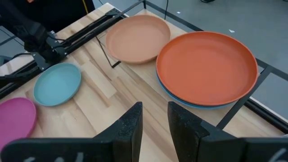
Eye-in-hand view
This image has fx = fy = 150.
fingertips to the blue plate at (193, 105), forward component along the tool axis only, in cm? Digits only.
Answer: 14.9
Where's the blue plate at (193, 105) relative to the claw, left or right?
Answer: right
